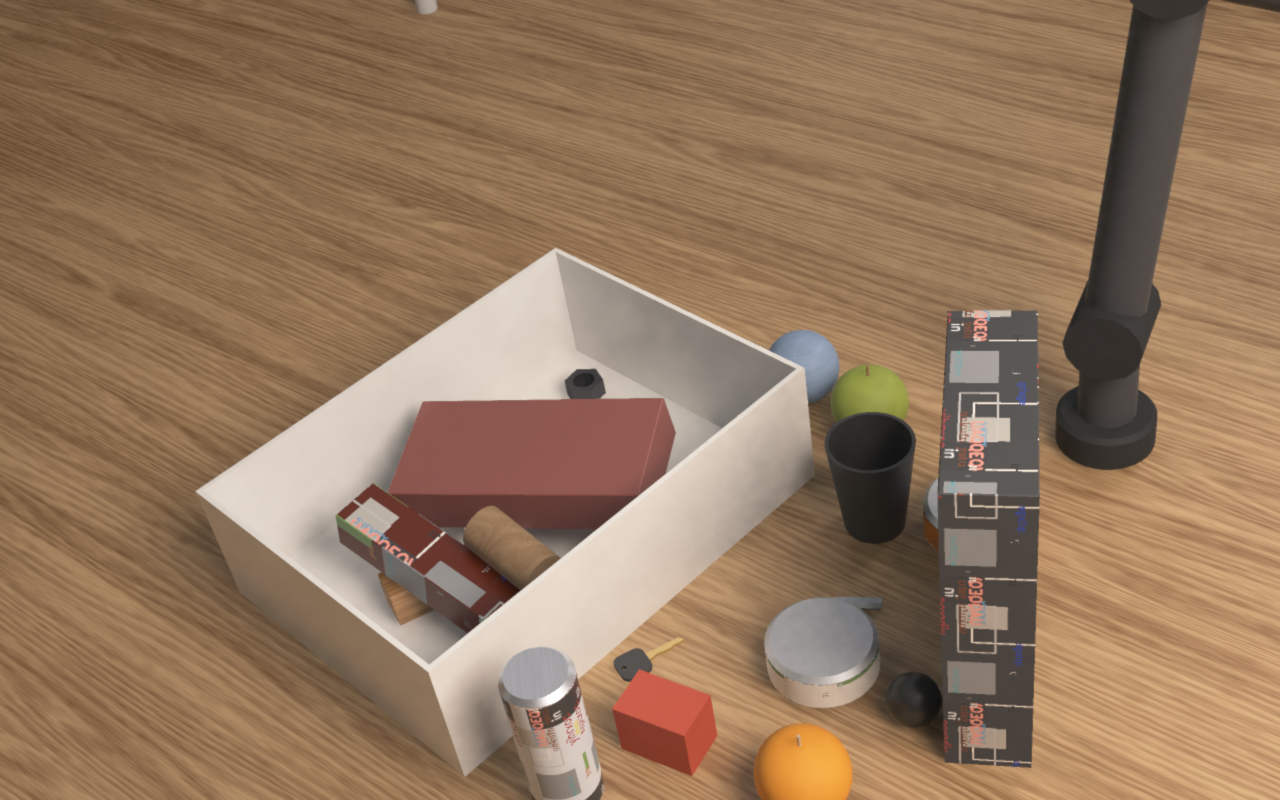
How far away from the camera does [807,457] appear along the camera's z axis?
4.428 feet

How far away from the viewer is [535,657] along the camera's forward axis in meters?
1.08

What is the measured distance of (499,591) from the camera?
1.24 metres

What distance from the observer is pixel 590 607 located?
1209mm

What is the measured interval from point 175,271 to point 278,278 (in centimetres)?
12.8

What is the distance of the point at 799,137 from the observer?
178.4 cm

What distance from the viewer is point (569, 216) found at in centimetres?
172.8

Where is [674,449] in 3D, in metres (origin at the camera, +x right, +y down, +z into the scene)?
(0.031, 0.044, 1.415)

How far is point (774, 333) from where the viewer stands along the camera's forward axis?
152.5cm

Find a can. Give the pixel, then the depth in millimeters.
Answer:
[822, 652], 1175 millimeters

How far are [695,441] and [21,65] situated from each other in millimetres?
1299

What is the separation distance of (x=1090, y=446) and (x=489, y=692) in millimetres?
531

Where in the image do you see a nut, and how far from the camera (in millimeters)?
(585, 384), 1497 millimeters

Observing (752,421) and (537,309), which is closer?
(752,421)

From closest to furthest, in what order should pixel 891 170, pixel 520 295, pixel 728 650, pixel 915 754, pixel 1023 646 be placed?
1. pixel 1023 646
2. pixel 915 754
3. pixel 728 650
4. pixel 520 295
5. pixel 891 170

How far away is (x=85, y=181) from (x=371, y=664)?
99.4 centimetres

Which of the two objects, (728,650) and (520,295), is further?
(520,295)

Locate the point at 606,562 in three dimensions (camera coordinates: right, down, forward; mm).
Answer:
(-25, 122, 1201)

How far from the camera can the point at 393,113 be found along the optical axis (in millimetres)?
1956
